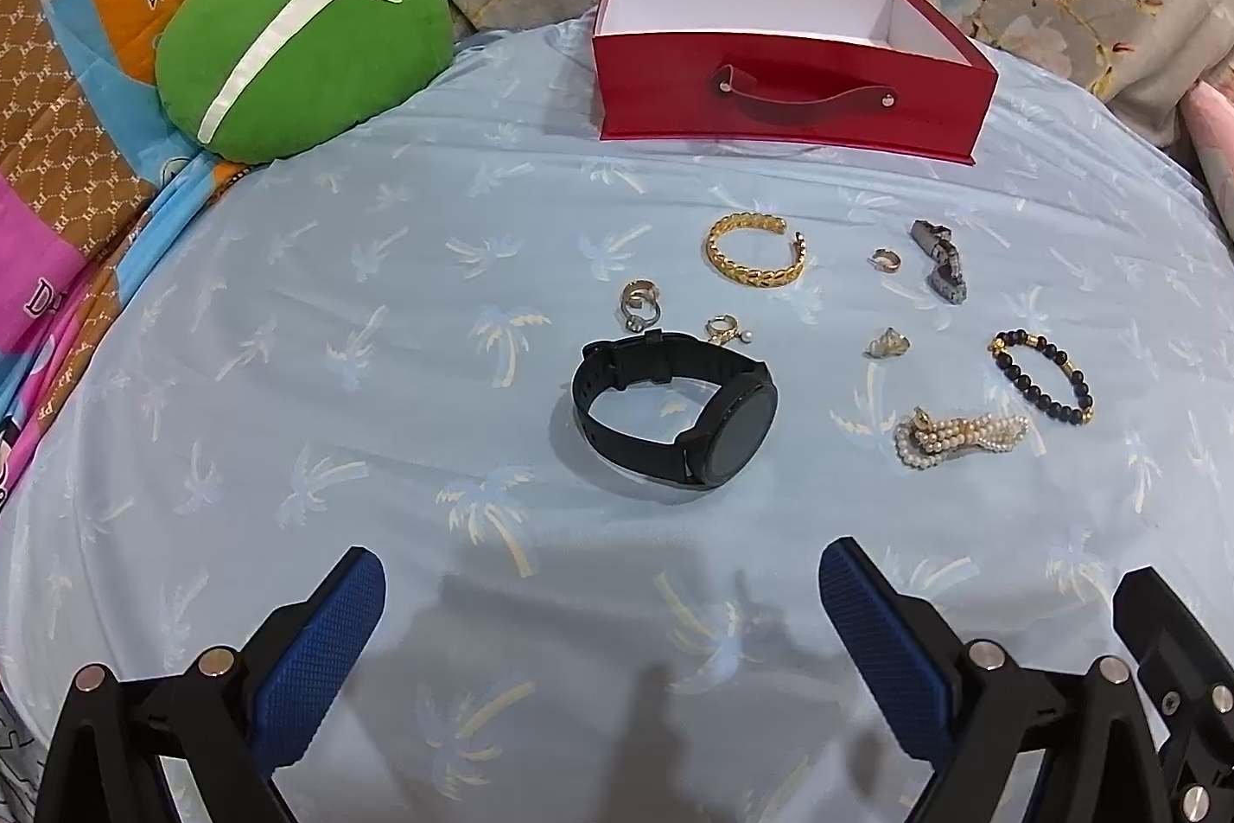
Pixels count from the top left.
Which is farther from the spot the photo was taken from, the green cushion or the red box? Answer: green cushion
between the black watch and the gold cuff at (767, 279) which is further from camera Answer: gold cuff
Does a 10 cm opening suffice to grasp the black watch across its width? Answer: yes
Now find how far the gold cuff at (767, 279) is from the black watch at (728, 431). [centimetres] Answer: 12.4
